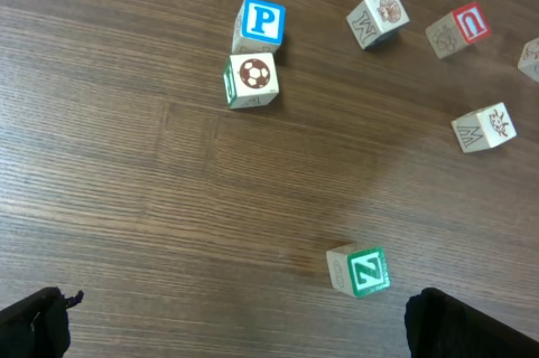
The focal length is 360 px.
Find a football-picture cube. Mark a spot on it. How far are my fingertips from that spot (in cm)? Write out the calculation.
Where the fingertips would meet: at (239, 307), depth ≈ 9.5 cm
Football-picture cube: at (249, 72), depth ≈ 24.5 cm
Forward = object depth − fingertip depth = 24.5 − 9.5 = 15.0 cm
Right of the fingertips ≈ 0.5 cm
Down from the fingertips ≈ -10.6 cm
Straight-line distance = √(forward² + right² + down²) = √(15.0² + 0.5² + (-10.6)²) = 18.4 cm
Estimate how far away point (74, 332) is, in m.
0.231
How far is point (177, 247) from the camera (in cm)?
25.2
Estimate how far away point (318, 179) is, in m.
0.282
